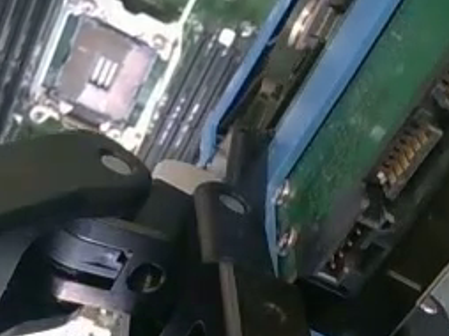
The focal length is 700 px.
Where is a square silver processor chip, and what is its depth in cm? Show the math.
Pixel: (108, 64)
Edge pixels: (83, 113), (122, 34)
Size in the image = √((122 - 83)² + (113 - 34)²) = 88 px
Real size ≈ 5.9 cm
Depth = focal length × real size / size in the image = 700 × 5.9 / 88 = 46.9 cm
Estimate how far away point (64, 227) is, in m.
0.096
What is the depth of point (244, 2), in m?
0.428
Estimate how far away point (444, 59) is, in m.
0.097
